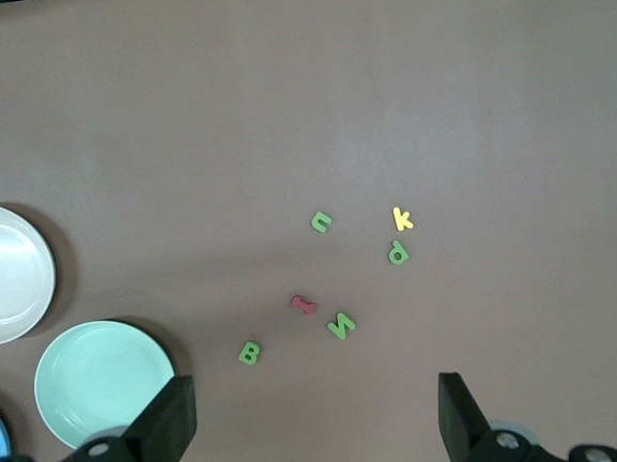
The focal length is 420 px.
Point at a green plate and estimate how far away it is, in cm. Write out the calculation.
Pixel: (103, 369)
Endpoints: (48, 426), (142, 331)
Size in the image = √((142 - 48)² + (426 - 331)²) = 134 px
True size ≈ 18.9 cm
Depth = focal length × true size / size in the image = 420 × 18.9 / 134 = 59.2 cm
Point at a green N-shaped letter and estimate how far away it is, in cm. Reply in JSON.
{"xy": [345, 323], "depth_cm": 59.7}
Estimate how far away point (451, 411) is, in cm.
12.7
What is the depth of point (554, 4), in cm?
56.8
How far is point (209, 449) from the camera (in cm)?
61.5
